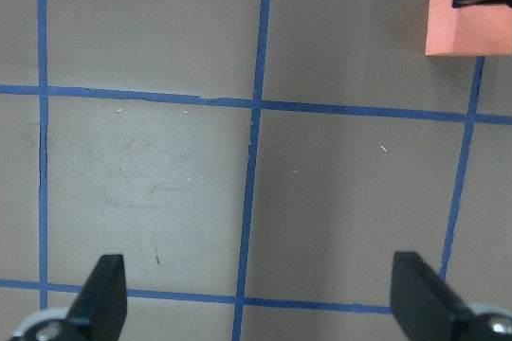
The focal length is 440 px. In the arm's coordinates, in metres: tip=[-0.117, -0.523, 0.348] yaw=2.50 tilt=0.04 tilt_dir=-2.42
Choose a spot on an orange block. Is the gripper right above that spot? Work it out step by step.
Orange block: pixel (474, 29)
Spot straight below the gripper: (240, 137)
Offset right in the picture ≈ 0.223 m
Offset up in the picture ≈ 0.108 m
Picture right, in the arm's axes = (cos(yaw), sin(yaw)) = (cos(2.50), sin(2.50)) = (-0.801, 0.598)
Picture up, in the arm's axes = (-sin(yaw), cos(yaw)) = (-0.598, -0.801)
Move = offset right · picture right + offset up · picture up = 0.223 · (-0.801, 0.598) + 0.108 · (-0.598, -0.801) = (-0.243, 0.047) m
Target = tip + move = (-0.117, -0.523) + (-0.243, 0.047) = (-0.360, -0.476) m
Distance to move = √((-0.243)² + 0.047²) = 0.248 m
Lined up (within 0.02 m)? 0.248 ≥ 0.02, so no
